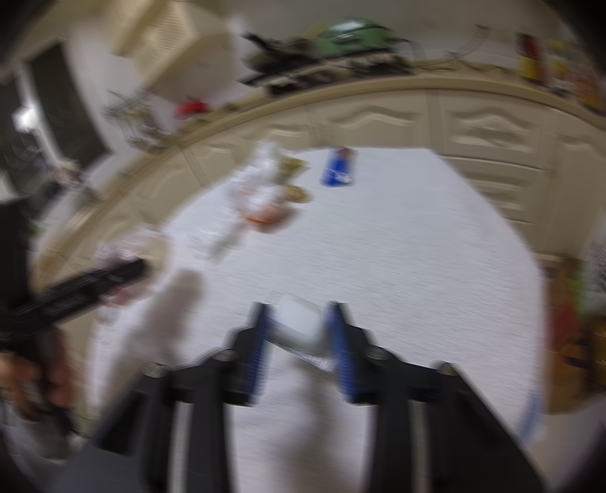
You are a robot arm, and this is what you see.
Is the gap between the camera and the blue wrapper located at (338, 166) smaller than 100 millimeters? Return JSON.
{"result": false}
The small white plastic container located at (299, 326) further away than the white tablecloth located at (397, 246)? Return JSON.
{"result": false}
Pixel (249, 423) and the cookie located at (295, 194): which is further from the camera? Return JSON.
{"result": "cookie located at (295, 194)"}
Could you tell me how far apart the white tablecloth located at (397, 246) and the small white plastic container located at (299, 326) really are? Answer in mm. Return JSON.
{"result_mm": 115}
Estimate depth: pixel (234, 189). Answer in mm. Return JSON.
{"result_mm": 279}
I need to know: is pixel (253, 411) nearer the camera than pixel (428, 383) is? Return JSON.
{"result": false}
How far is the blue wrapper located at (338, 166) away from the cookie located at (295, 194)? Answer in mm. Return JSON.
{"result_mm": 72}
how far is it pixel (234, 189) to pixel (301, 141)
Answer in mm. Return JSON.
{"result_mm": 614}
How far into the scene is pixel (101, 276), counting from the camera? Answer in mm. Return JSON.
{"result_mm": 130}
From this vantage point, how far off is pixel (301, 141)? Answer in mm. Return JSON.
{"result_mm": 795}
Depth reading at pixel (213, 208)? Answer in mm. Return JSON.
{"result_mm": 369}
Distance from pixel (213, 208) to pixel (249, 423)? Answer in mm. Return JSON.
{"result_mm": 330}
